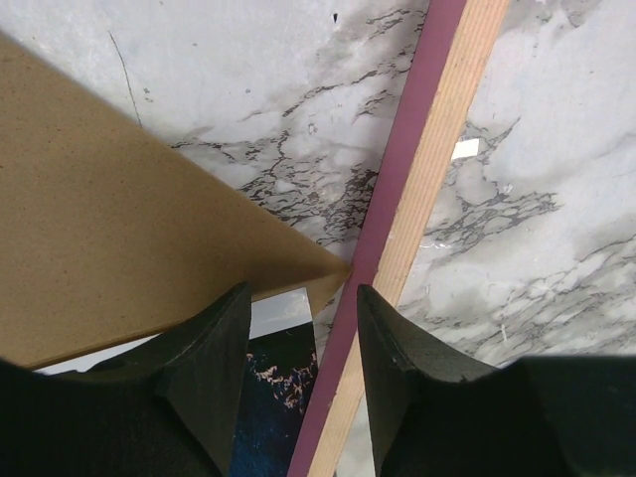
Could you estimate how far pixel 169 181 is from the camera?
127 millimetres

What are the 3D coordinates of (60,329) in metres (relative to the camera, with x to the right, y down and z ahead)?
(-0.093, 0.031, 0.137)

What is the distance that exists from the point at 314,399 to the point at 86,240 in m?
0.124

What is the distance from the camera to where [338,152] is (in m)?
0.144

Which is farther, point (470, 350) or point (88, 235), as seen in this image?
point (470, 350)

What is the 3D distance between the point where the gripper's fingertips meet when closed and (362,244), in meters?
0.032

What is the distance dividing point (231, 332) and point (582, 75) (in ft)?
0.574

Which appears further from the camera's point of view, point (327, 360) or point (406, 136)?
point (327, 360)

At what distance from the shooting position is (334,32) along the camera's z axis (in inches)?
4.93

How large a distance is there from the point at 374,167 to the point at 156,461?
11.8 cm

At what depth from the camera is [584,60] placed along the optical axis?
0.160 m

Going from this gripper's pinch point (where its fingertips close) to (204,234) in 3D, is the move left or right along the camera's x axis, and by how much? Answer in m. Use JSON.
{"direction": "left", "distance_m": 0.035}

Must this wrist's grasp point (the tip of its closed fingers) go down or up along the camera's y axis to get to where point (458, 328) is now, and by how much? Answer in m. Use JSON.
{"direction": "down", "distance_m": 0.027}

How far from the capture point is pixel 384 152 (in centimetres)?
15.0

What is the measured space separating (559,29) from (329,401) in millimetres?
182

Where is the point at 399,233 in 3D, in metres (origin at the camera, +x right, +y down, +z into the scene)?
(0.029, -0.004, 0.145)

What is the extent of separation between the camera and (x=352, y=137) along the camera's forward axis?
0.143 m

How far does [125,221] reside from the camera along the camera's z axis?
0.420ft

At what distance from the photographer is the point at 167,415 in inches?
2.69

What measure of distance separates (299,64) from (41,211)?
0.093 metres

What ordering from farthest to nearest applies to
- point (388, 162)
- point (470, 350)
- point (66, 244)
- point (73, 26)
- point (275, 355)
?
point (470, 350) > point (275, 355) > point (388, 162) > point (66, 244) > point (73, 26)

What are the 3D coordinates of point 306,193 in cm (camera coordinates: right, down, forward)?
(-0.6, -1.9, 14.7)

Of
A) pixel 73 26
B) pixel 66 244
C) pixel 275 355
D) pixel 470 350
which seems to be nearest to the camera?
pixel 73 26

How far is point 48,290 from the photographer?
0.130m

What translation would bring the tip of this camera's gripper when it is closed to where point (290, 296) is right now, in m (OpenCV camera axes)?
(-0.006, 0.003, 0.012)

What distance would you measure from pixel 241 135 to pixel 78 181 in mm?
53
